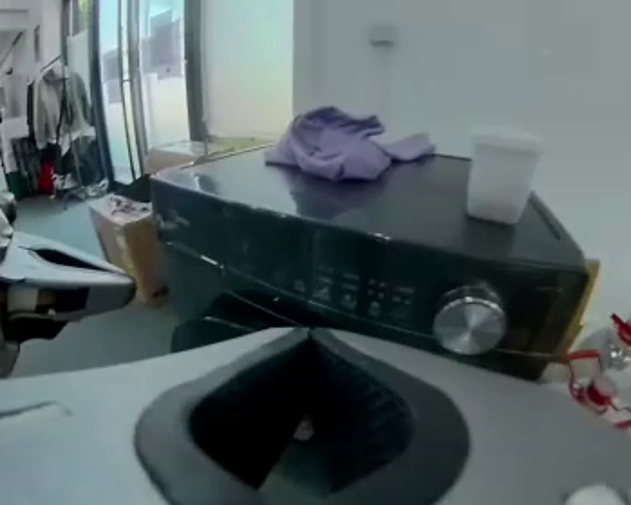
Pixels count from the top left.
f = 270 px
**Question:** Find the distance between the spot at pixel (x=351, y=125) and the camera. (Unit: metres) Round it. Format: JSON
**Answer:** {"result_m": 0.42}

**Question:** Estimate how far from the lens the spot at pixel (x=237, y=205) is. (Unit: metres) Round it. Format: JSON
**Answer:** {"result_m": 0.31}

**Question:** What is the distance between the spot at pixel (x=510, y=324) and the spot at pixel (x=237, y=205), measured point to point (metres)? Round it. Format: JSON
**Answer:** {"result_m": 0.31}

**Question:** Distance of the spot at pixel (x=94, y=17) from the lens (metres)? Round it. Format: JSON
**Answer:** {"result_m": 1.66}

